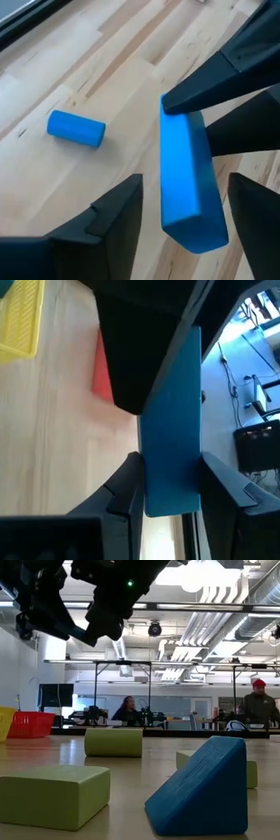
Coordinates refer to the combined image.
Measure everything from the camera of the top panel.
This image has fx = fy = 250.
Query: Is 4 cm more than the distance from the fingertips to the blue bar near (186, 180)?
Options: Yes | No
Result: Yes
